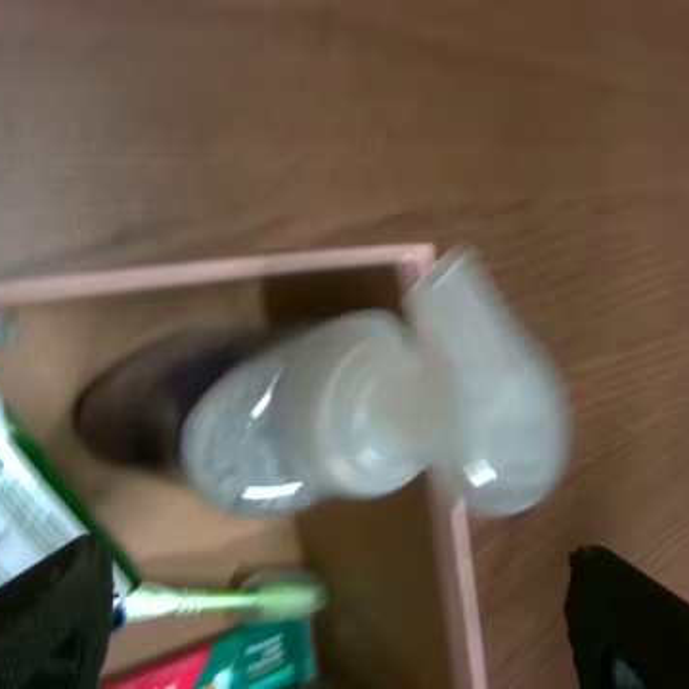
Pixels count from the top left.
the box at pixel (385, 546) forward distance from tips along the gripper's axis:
3.9 inches
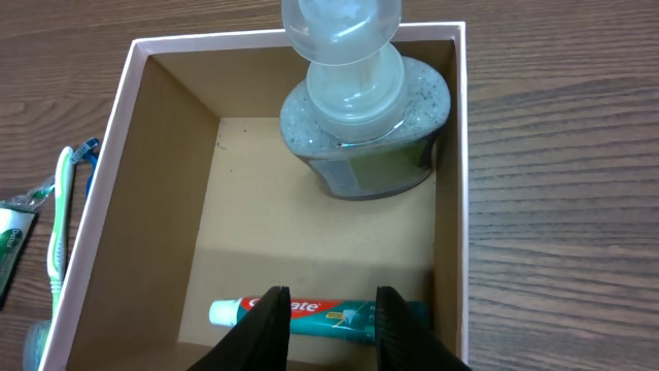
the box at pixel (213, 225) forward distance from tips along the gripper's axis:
6.1 inches
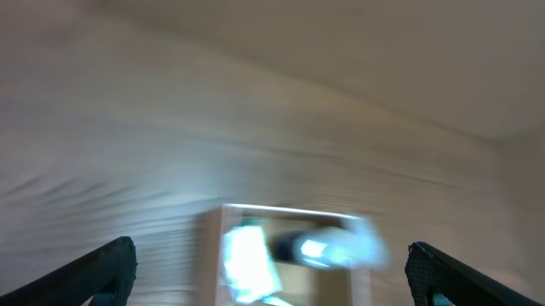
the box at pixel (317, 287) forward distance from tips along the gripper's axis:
8.4 inches
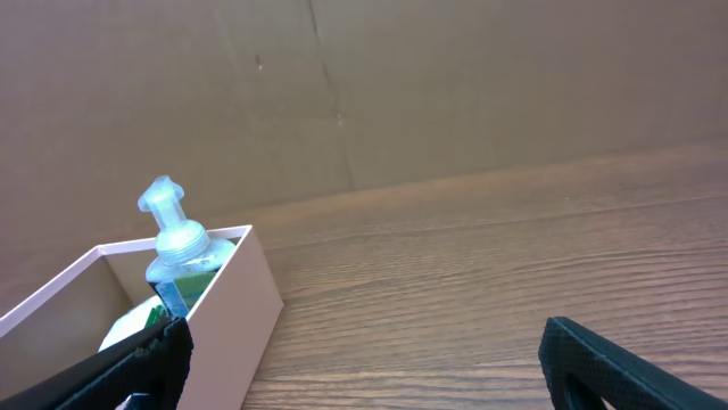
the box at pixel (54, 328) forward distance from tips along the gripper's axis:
7.4 inches
